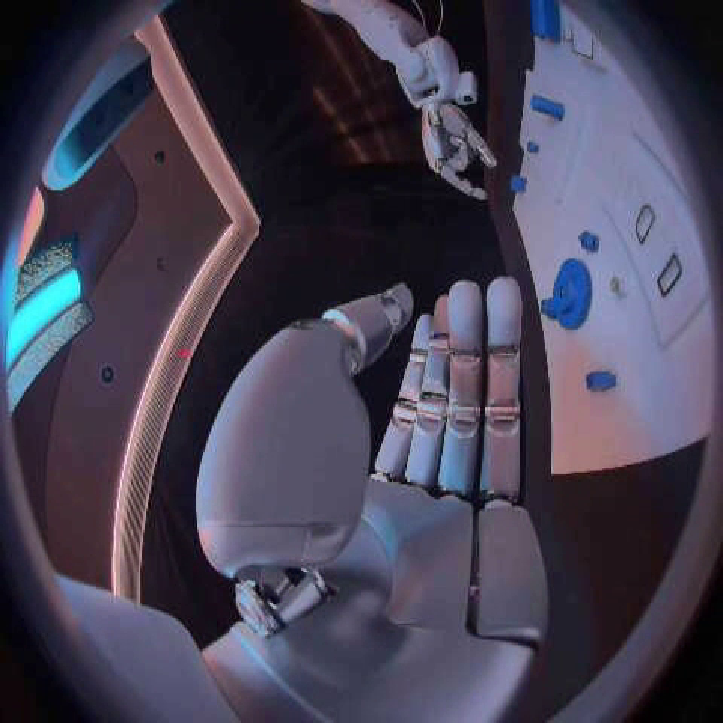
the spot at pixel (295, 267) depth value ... 100.9 cm.
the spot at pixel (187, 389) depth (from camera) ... 106.3 cm.
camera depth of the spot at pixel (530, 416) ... 23.8 cm.
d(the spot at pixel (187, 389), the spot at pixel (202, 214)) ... 101.6 cm.
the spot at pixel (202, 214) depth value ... 107.2 cm.
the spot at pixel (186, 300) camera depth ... 107.4 cm.
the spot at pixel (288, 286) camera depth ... 97.5 cm.
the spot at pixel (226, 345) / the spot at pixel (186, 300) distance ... 51.4 cm.
